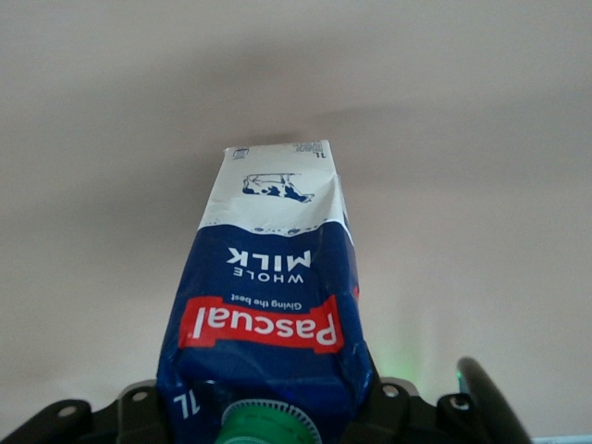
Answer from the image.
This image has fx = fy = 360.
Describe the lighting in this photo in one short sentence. The lighting is dim, with soft shadows on the plain greyish background.
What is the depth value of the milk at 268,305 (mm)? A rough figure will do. The camera is 122 millimeters from the milk at 268,305.
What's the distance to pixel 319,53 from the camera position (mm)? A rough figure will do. 289 millimeters or so.
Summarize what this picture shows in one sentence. A blue and white Pascual whole milk carton with a green cap appears upside down in the view, between black gripper parts, against a plain greyish surface.
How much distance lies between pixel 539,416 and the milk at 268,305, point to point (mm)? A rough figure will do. approx 664 millimeters
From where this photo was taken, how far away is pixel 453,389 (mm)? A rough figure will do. 541 millimeters from the camera.
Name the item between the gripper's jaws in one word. Carton
